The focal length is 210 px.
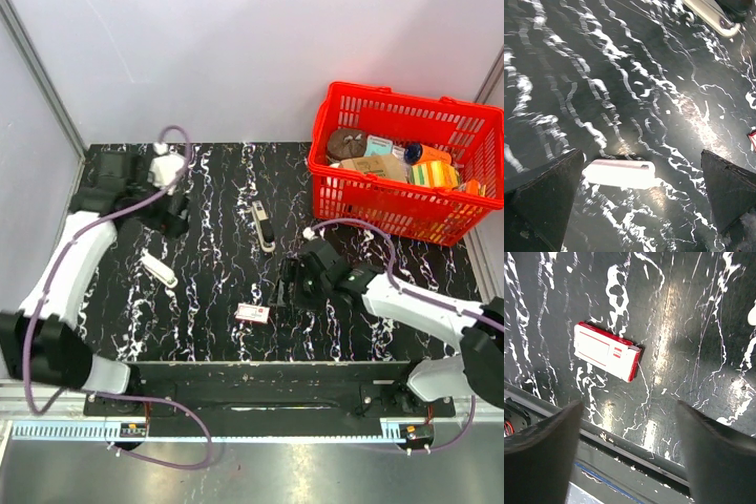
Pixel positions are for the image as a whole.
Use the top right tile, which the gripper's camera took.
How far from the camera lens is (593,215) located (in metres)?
0.362

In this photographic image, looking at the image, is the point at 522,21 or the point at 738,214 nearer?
the point at 738,214

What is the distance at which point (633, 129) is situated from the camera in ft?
1.133

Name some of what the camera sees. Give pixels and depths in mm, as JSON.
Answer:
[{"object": "smooth white rounded bar", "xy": [619, 174], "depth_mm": 303}]

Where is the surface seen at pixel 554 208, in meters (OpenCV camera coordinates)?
(-0.039, 0.042, 0.107)

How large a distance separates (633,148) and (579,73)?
0.155m

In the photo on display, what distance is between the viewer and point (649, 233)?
359 mm

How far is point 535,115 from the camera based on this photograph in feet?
1.163

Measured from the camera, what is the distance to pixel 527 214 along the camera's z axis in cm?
8.2

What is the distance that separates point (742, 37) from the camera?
12.64 inches

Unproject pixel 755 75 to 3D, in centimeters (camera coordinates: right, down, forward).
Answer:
(20.8, -8.4, 32.4)

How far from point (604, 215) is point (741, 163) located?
0.256 meters

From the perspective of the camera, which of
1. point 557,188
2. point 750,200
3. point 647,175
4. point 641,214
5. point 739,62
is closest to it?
point 750,200

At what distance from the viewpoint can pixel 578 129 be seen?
13.84 inches

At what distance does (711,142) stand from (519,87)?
1.104 feet

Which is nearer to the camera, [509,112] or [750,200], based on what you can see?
[750,200]

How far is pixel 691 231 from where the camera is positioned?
1.159 ft

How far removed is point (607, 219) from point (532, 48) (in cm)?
31.6
